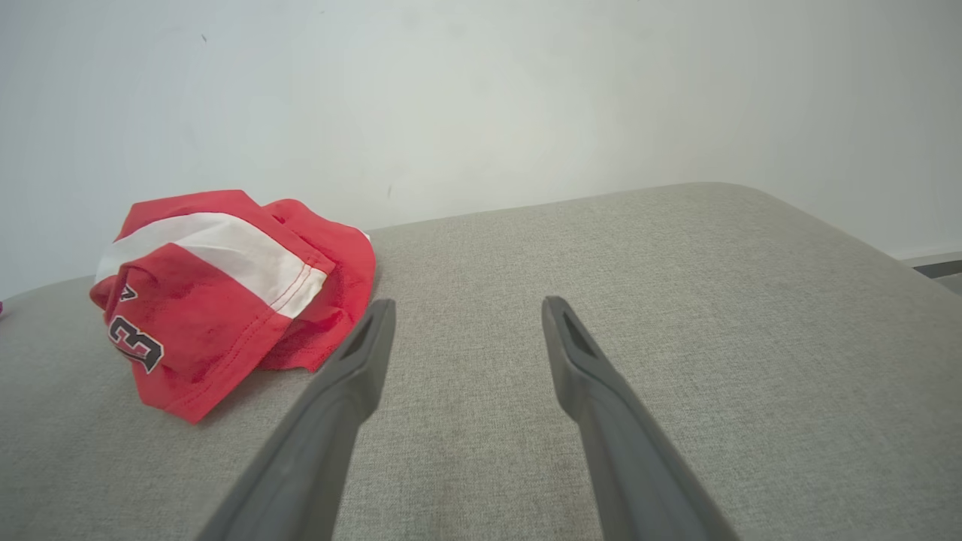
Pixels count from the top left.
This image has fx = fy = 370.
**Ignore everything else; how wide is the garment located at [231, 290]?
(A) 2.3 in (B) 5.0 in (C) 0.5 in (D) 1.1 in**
(B)

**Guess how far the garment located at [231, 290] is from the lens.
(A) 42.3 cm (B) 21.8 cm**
(B)

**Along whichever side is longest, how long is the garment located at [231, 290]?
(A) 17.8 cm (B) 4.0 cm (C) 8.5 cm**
(A)

